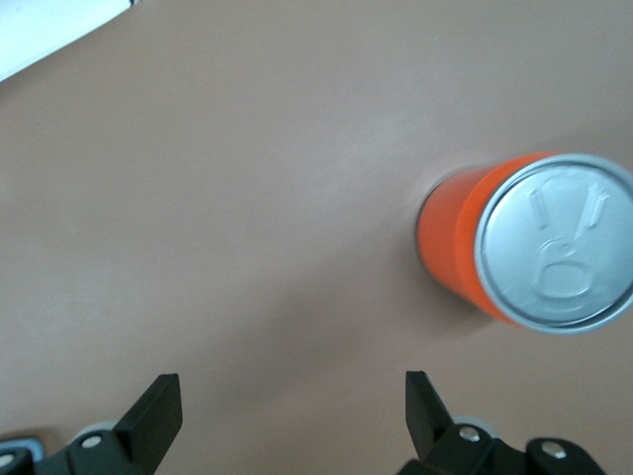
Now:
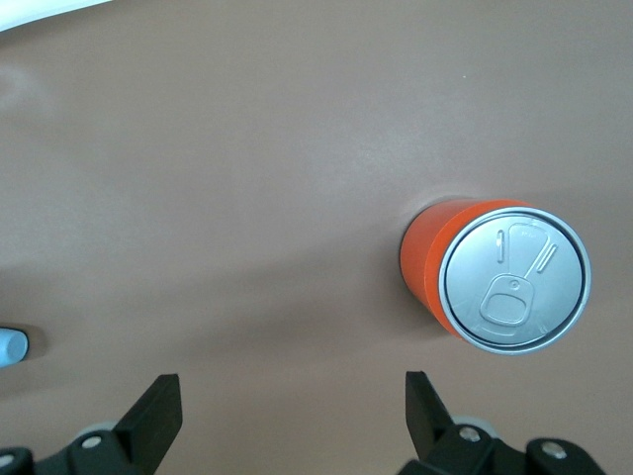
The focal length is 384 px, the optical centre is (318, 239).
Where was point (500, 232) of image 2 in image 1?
[534, 192]
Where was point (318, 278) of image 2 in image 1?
[337, 296]
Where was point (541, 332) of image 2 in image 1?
[611, 297]
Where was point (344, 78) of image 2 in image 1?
[308, 74]
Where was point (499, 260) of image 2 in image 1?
[541, 226]
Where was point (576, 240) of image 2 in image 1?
[625, 179]
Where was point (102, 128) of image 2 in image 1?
[63, 196]
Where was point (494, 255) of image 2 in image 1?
[533, 221]
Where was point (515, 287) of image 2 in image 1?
[568, 252]
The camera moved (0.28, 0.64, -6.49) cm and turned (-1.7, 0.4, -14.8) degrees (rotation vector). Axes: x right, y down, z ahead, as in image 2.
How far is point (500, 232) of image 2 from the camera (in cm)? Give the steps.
In image 1: (534, 192)
Lens distortion: small
With the camera's turn undone = (534, 192) rotated by (1.7, -0.4, 14.8) degrees = (537, 237)
Parallax in x = 537 - 500 = 37 px
Pixels from centre = 537 - 318 = 219 px
Depth = (focal length * move right - pixels from centre * move ahead) / parallax = (384 * 0.28 - 219 * (-6.49)) / 37 = (107.52 - (-1421.31)) / 37 = 1528.83 / 37 = 41.3 cm
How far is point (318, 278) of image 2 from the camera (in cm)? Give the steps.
In image 1: (337, 296)
Lens distortion: small
With the camera's turn undone = (337, 296) rotated by (1.7, -0.4, 14.8) degrees = (321, 287)
Parallax in y = 287 - 278 = 9 px, too small to triangulate
Depth by eye: about 63.1 cm
